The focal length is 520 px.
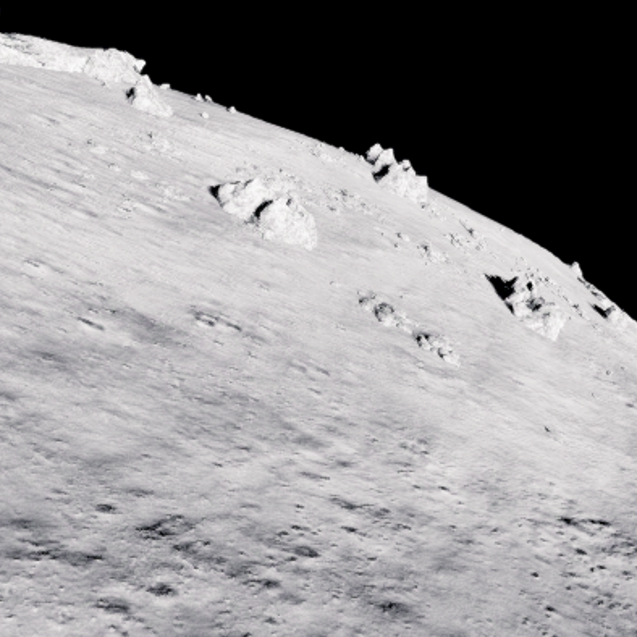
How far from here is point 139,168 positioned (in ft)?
110

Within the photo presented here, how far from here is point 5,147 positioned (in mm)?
27148

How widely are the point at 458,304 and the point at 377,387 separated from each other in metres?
18.3

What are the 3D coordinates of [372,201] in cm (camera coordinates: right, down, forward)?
(556, -1184, 5073)

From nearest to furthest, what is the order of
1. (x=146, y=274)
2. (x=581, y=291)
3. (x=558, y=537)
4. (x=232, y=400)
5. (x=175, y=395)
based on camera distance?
(x=175, y=395)
(x=232, y=400)
(x=558, y=537)
(x=146, y=274)
(x=581, y=291)

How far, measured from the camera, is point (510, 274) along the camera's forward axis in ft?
179

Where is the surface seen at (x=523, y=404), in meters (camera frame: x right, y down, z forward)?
(11.67, 4.81, 28.95)

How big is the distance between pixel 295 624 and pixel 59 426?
717 cm

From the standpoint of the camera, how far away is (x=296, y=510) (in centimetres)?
1393

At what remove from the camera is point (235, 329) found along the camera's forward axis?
2151cm

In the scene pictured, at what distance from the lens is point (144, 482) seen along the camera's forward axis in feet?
41.3

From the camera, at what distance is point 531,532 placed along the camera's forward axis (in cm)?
1804

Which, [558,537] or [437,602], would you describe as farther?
[558,537]

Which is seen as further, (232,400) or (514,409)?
(514,409)

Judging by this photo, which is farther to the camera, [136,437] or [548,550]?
[548,550]

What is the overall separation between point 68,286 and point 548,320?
3704 centimetres

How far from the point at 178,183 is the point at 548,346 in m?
30.8

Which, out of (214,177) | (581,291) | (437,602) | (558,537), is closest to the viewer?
(437,602)

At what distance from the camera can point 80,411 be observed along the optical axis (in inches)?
544

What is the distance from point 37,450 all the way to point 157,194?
71.2 ft

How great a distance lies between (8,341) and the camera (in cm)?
1488

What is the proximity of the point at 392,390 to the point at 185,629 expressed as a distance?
1487 centimetres

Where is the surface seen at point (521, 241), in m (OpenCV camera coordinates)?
(30.09, -11.49, 73.83)
